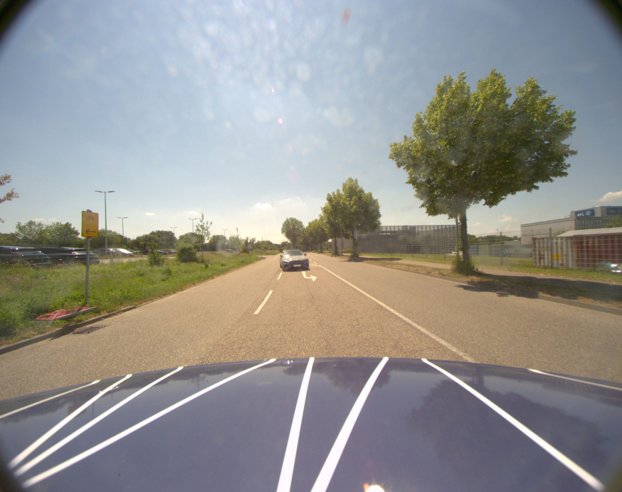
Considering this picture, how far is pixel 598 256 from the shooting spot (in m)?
12.1

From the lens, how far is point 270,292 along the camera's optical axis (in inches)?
332

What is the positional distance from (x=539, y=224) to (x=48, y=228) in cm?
14887

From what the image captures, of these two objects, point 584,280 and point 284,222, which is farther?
point 284,222

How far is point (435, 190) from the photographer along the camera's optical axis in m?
9.60

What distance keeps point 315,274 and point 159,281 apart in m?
7.90

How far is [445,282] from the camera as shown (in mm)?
8606

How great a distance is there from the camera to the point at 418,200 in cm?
1092

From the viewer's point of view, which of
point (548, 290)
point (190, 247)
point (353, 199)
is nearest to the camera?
point (548, 290)

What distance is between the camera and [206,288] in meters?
10.1

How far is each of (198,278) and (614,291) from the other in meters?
15.9

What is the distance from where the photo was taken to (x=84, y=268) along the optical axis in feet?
39.0

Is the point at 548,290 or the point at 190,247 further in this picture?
the point at 190,247

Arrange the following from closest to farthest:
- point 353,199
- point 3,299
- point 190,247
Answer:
point 3,299
point 190,247
point 353,199

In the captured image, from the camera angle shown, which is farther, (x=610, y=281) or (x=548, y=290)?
(x=610, y=281)

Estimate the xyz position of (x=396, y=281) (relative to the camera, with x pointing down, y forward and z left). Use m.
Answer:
(1.45, 9.59, -3.69)

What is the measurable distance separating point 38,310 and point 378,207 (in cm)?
2276

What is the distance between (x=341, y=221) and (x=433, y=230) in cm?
5103

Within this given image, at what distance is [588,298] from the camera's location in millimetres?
5531

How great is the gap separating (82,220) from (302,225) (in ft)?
207

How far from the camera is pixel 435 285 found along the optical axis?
840cm

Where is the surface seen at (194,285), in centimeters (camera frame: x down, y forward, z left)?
(176, 1025, 552)

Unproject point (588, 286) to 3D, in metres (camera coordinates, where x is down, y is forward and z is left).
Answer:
(1.28, 7.30, -9.21)
